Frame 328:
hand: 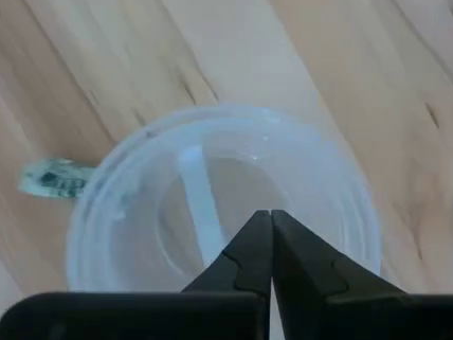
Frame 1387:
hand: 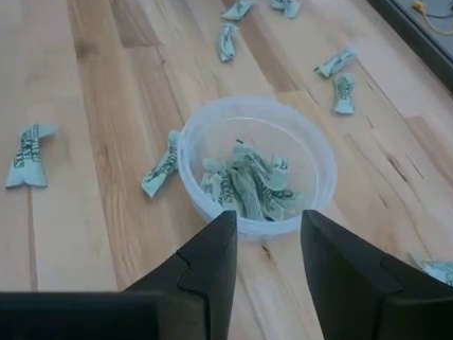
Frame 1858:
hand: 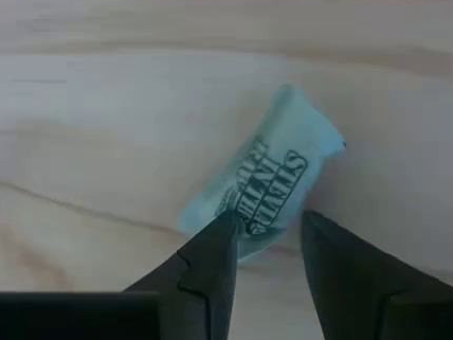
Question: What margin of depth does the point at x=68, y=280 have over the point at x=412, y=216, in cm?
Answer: 3.4 centimetres

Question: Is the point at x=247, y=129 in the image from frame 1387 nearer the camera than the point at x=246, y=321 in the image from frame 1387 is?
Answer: No

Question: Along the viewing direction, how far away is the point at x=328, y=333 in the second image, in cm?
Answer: 8.3 centimetres

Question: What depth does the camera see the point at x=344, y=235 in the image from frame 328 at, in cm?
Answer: 17.1 centimetres

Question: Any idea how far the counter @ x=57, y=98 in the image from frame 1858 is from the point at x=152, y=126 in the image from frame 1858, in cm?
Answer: 3.6 centimetres

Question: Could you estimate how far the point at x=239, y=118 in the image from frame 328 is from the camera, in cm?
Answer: 16.3 centimetres

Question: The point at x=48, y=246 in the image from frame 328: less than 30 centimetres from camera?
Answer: Yes

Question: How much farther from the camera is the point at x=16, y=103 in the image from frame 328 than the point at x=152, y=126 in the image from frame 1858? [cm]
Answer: 4.9 centimetres

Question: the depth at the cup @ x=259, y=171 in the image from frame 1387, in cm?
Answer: 25.5 centimetres

